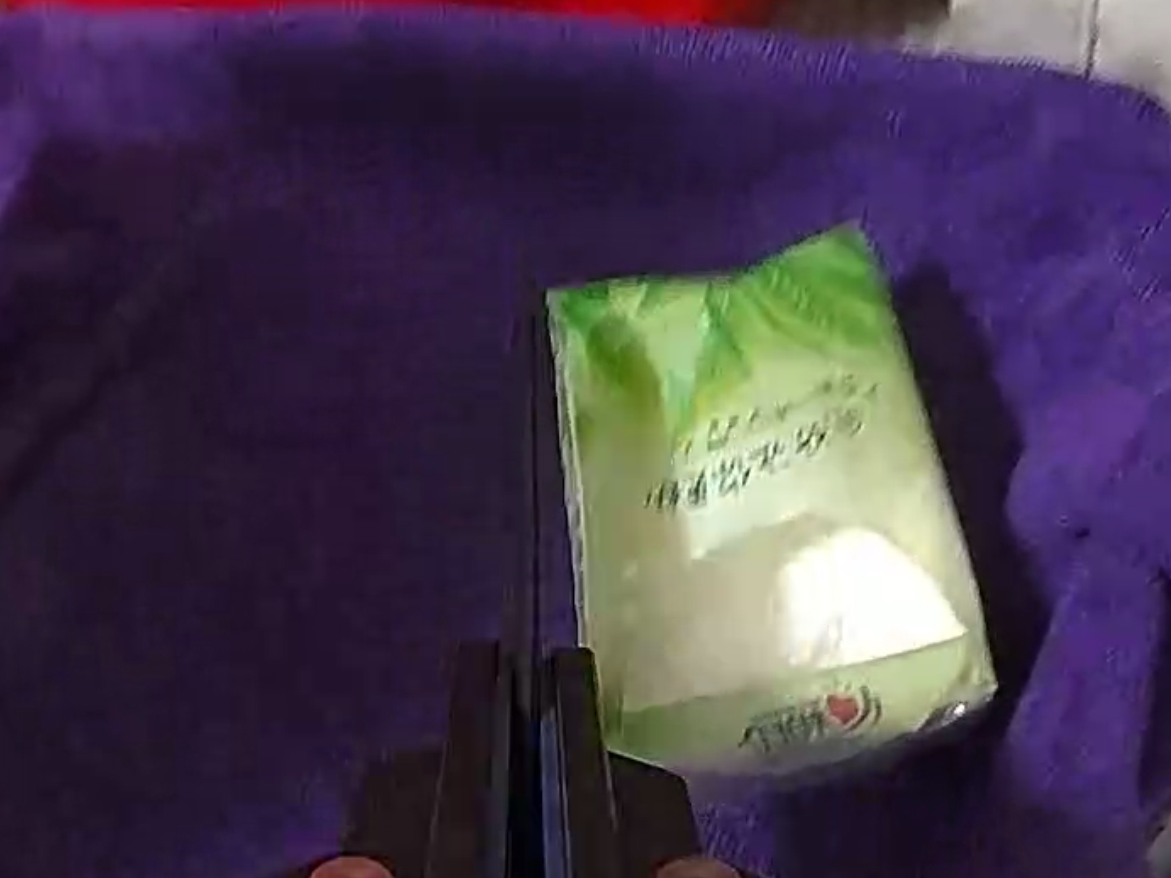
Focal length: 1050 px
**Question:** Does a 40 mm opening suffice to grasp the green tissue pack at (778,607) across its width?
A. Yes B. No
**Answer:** B

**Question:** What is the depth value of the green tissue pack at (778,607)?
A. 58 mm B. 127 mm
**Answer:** B

